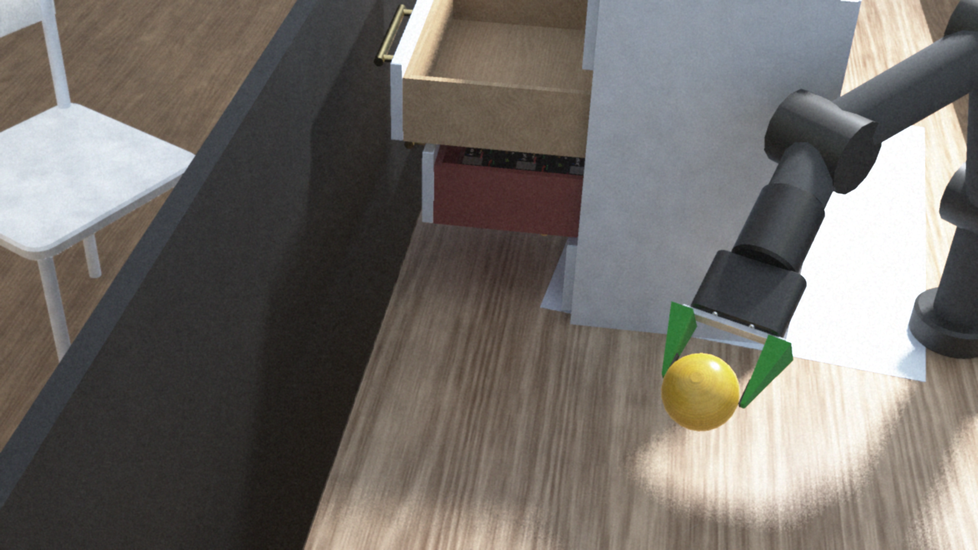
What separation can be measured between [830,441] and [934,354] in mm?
208

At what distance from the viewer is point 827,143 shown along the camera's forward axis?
113.2cm

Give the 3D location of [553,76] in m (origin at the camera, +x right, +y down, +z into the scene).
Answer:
(0.074, -0.229, 1.459)

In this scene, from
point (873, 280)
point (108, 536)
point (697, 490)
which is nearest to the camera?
point (108, 536)

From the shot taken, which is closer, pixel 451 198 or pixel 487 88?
pixel 487 88

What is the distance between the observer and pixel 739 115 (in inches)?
49.29

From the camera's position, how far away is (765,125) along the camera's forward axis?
1255 mm

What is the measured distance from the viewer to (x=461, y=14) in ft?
5.150

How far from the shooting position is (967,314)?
1.387 meters

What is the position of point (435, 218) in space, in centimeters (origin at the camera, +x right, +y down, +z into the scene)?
(-5.9, -6.1, 138.6)

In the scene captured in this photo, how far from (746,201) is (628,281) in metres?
0.160

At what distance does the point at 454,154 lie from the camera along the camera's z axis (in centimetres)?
145.2

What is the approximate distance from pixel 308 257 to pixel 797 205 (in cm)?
51.8

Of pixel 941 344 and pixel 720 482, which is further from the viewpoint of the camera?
pixel 941 344

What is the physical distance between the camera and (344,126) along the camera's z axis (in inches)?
56.79

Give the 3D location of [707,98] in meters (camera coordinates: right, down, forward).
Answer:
(0.215, -0.174, 1.245)

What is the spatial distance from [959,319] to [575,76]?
1.659 ft

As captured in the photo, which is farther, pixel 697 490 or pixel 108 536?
pixel 697 490

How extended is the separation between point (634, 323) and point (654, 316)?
2.4cm

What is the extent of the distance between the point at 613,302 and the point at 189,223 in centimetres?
58.0

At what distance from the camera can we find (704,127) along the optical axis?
1.265 meters

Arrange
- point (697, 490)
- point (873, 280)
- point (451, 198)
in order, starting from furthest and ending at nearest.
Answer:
point (873, 280)
point (451, 198)
point (697, 490)

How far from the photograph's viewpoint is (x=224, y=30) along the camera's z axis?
13.689 feet
